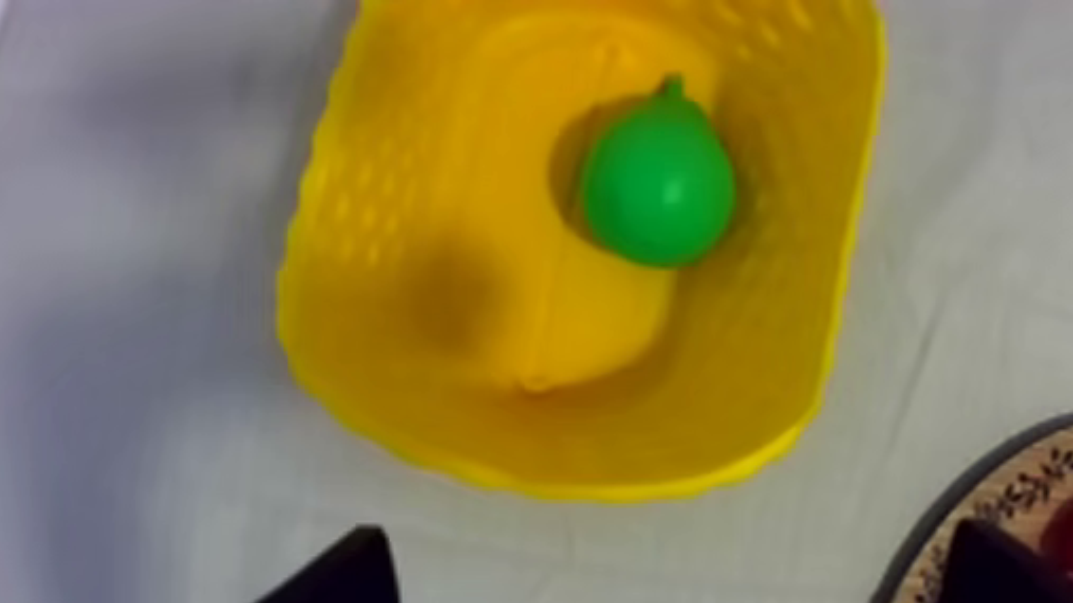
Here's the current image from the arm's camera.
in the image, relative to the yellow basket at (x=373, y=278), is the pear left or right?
right
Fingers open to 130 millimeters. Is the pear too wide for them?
No
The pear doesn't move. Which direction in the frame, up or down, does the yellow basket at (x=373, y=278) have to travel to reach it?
up
